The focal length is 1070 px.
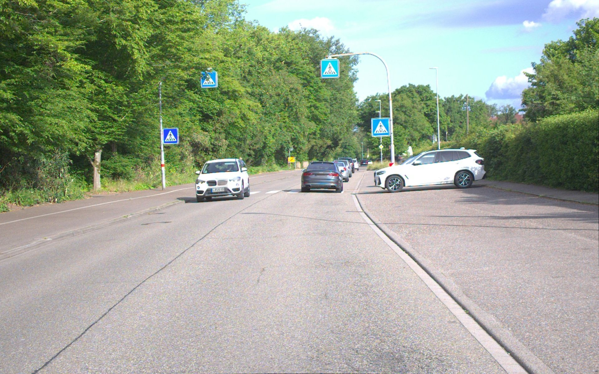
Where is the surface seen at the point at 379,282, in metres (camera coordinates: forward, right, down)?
(12.34, 0.94, 1.14)

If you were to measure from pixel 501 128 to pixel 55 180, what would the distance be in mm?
28349

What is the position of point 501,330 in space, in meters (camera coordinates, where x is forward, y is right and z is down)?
(8.87, 1.69, 1.21)

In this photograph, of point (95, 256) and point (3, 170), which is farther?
point (3, 170)

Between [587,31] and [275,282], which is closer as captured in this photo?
[275,282]

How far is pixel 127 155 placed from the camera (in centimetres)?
5406

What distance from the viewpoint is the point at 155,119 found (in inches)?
2358

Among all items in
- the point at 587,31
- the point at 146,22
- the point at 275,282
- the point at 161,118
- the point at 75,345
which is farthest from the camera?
the point at 587,31

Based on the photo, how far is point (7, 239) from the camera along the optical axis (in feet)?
66.6

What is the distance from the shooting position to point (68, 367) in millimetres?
7681

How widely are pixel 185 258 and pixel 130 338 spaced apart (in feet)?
23.0

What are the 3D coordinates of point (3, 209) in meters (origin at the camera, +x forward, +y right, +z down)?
(31.38, -8.63, 0.78)

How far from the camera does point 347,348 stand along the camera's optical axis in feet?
27.1

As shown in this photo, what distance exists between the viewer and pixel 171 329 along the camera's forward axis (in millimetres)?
9213

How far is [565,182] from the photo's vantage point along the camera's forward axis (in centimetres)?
3676

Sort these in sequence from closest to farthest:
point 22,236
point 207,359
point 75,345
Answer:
point 207,359 → point 75,345 → point 22,236

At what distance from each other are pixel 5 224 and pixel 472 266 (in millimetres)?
14654

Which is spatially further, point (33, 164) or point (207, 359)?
point (33, 164)

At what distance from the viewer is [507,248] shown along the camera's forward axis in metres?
15.5

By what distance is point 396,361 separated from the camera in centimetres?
779

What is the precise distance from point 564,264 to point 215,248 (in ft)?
20.4

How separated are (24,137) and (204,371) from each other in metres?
29.1

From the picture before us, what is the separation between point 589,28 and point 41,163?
39.4 m
